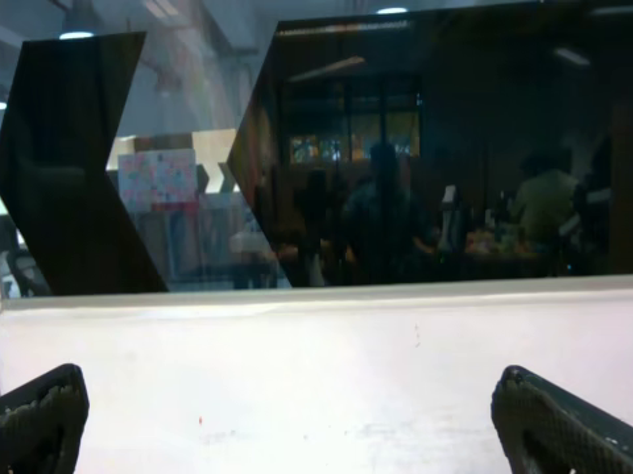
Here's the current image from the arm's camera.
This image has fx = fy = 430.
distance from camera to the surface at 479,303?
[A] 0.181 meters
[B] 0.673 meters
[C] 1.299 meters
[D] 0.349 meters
[B]
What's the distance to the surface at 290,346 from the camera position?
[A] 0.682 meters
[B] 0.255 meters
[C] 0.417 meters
[A]
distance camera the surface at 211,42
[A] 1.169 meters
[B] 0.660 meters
[B]
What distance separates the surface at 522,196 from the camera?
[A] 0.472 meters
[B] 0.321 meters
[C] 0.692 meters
[C]
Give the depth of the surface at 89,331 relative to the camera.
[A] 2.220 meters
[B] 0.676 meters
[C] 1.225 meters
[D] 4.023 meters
[B]
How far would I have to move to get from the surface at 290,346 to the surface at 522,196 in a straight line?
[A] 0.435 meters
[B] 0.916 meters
[A]
